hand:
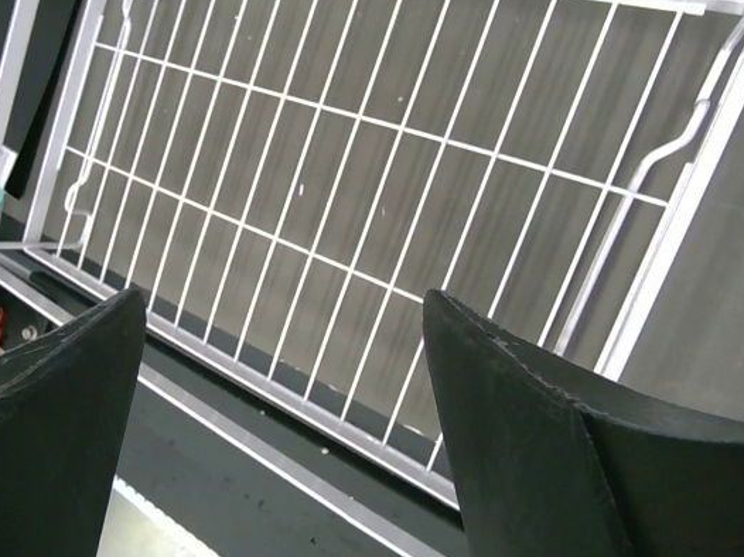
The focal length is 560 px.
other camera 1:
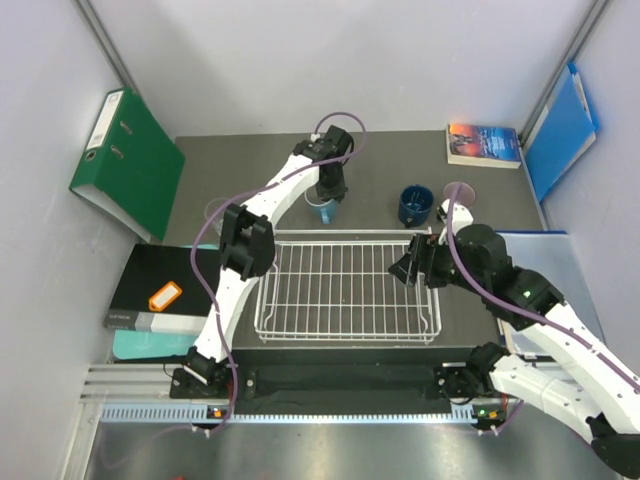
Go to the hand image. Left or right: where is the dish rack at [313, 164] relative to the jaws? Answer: right
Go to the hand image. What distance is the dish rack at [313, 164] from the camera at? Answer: approximately 37.9cm
